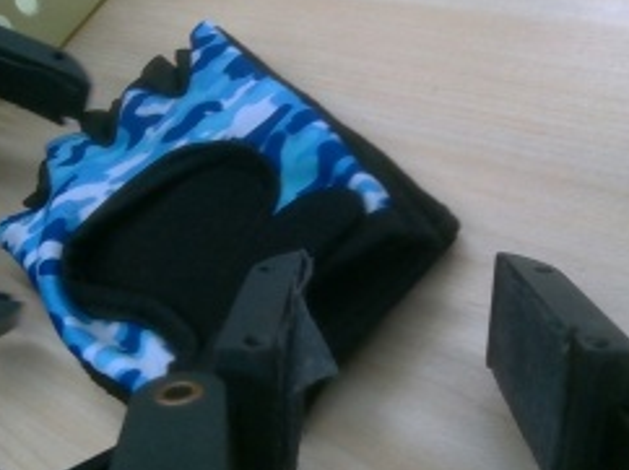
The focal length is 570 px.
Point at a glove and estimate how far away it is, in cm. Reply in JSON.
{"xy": [211, 177], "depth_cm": 14.2}
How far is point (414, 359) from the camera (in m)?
0.13
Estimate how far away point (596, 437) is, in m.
0.07
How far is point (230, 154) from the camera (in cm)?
14.3
